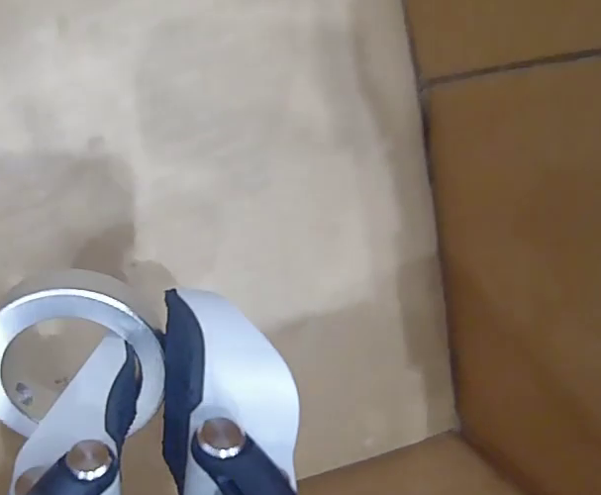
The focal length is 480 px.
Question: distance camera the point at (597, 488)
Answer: approx. 0.150 meters

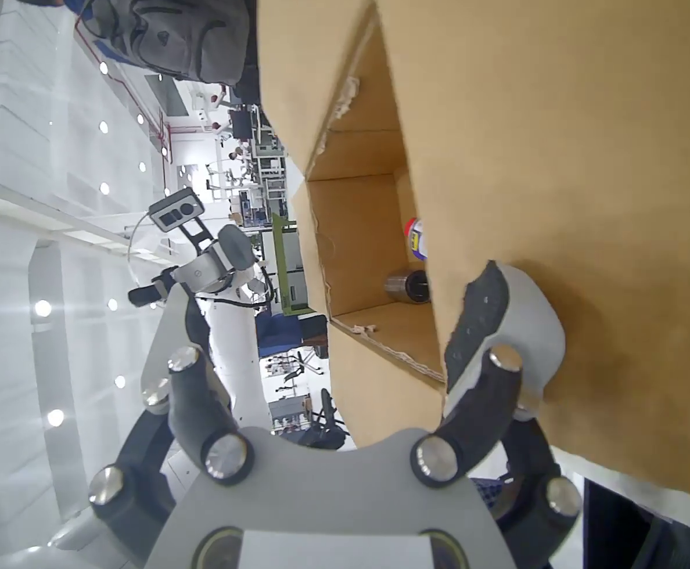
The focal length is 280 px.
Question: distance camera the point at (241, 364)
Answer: approx. 0.535 meters

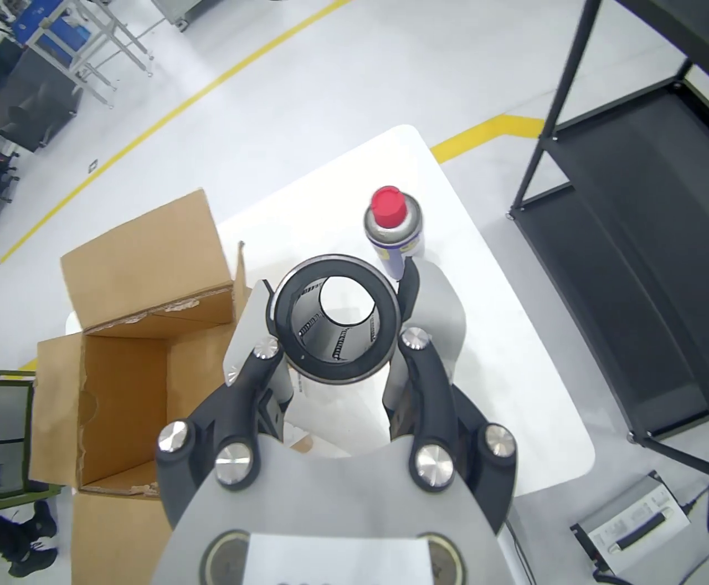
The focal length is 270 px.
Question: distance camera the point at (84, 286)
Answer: approx. 0.372 meters

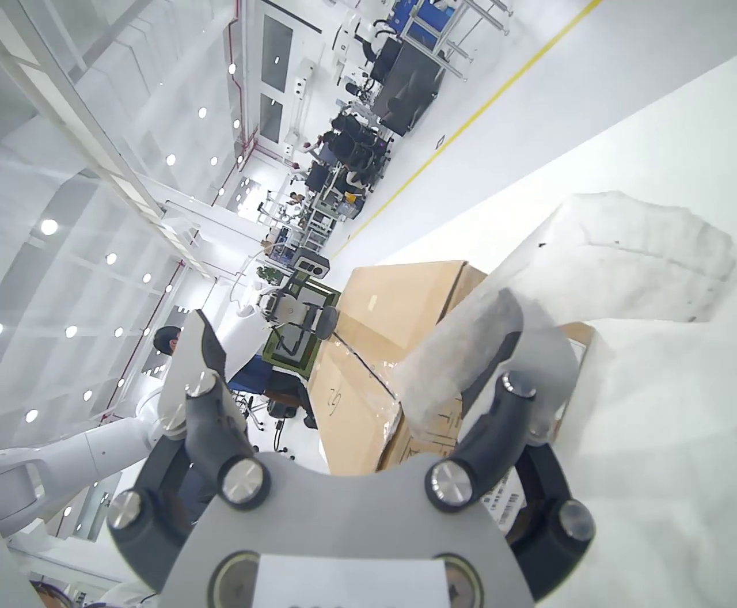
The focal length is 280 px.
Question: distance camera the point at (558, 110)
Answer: approx. 1.350 meters

